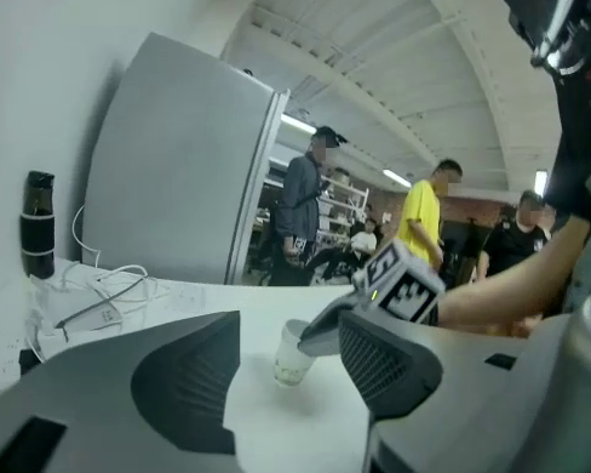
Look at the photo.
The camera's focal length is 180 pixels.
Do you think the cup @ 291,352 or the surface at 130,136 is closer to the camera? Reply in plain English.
The cup @ 291,352, by the look of it.
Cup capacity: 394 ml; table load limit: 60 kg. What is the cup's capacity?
394 ml
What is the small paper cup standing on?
Table
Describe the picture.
A gripper's jaws are near a small pale cup on a white table, with several people standing and sitting in a room behind it.
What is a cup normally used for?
Drinking
